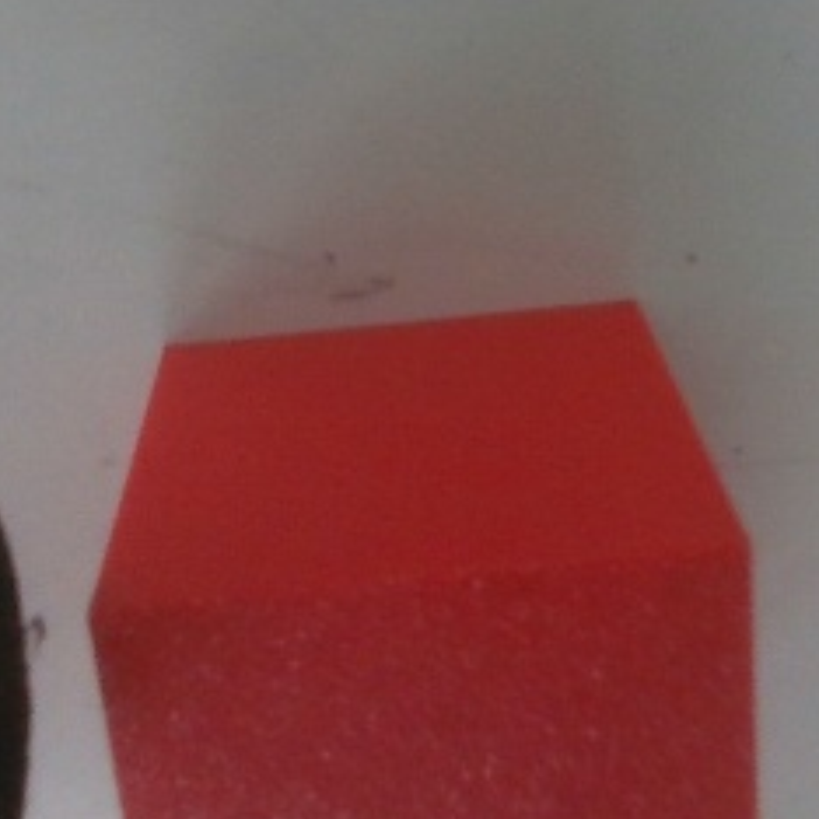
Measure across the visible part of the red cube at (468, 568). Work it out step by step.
Actual size ≈ 5.0 cm
Edge pixels: (103, 568), (750, 568)
Apparent size = 750 - 103 = 647 px
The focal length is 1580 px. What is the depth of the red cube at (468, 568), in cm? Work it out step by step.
Distance from the camera = focal length × actual size / apparent size = 1580 × 5.0 / 647 = 12.2 cm
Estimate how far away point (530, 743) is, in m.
0.124
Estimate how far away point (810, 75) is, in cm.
16.0
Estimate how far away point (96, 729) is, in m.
0.172
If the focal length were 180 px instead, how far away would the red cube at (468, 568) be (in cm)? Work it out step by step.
Distance from the camera = focal length × actual size / apparent size = 180 × 5.0 / 647 = 1.4 cm
